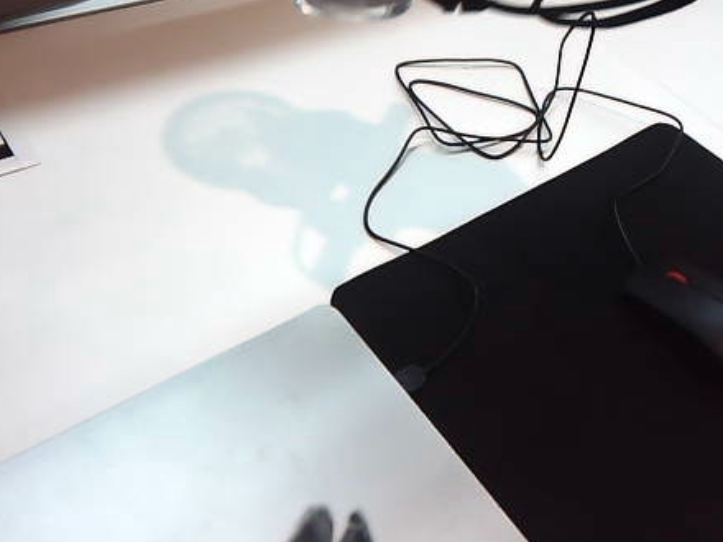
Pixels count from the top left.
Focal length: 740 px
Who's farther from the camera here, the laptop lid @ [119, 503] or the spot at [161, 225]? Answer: the spot at [161, 225]
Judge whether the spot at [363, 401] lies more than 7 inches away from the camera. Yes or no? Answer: yes
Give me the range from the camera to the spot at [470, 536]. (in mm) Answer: approximately 365 millimeters
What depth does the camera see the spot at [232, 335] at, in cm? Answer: approximately 44.8 centimeters
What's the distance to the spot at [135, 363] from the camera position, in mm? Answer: approximately 429 millimeters
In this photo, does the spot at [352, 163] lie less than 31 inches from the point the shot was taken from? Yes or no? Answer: yes
